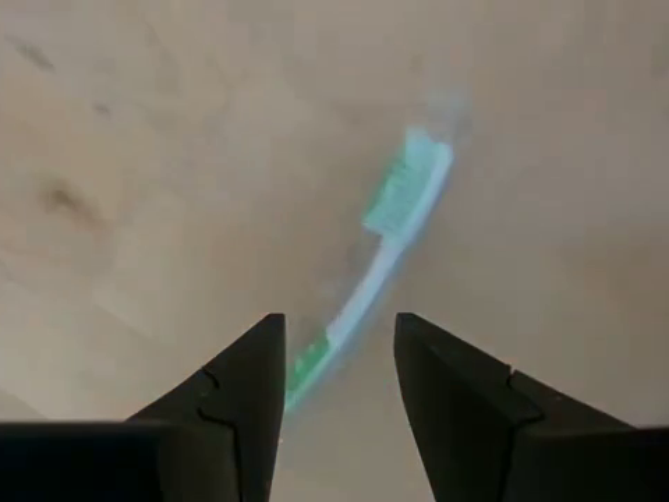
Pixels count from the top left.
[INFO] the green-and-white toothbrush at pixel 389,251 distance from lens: 6.0in.
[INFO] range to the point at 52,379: 6.4in.
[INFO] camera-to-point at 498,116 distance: 5.8in.
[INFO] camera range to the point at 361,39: 5.6in.
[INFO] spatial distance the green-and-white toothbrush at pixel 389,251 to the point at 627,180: 3.0in.
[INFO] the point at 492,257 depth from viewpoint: 6.0in.
